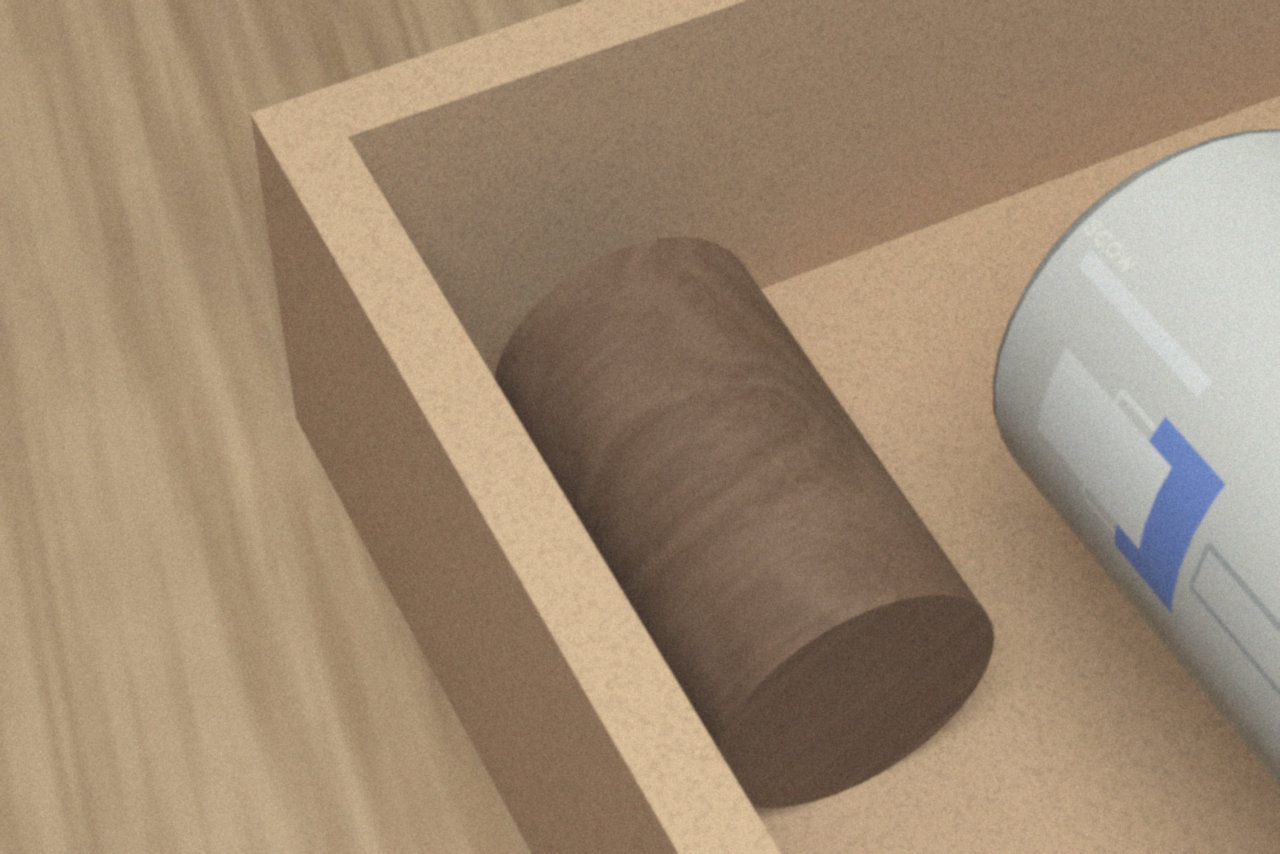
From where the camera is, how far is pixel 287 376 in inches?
20.44

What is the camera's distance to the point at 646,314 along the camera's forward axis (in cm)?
46.0

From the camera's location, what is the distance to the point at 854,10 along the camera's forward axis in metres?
0.484

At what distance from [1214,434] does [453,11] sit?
24.3cm

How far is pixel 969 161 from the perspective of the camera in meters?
0.529

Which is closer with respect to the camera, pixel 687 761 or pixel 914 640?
pixel 687 761

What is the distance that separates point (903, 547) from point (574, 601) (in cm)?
6.3

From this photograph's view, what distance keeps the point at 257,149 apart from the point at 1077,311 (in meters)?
0.136

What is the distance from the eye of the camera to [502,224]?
0.482m

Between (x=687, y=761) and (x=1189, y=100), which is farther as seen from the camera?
(x=1189, y=100)

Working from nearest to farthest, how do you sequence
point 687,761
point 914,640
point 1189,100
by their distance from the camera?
1. point 687,761
2. point 914,640
3. point 1189,100

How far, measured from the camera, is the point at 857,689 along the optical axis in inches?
17.26

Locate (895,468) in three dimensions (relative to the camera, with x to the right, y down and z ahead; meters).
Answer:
(0.044, 0.007, 0.501)

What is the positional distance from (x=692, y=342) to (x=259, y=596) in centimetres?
8.9

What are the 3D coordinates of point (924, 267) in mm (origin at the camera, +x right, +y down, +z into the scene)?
(52, -29, 531)

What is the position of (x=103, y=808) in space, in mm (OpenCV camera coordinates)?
(-85, 60, 462)

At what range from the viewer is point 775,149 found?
50.1 centimetres

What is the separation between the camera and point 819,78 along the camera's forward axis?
0.493 m

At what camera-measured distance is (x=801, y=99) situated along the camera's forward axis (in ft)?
1.622

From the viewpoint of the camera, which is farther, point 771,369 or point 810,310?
point 810,310

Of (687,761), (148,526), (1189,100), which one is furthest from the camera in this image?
(1189,100)

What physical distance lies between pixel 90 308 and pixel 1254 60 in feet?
0.724

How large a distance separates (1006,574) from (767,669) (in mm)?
77
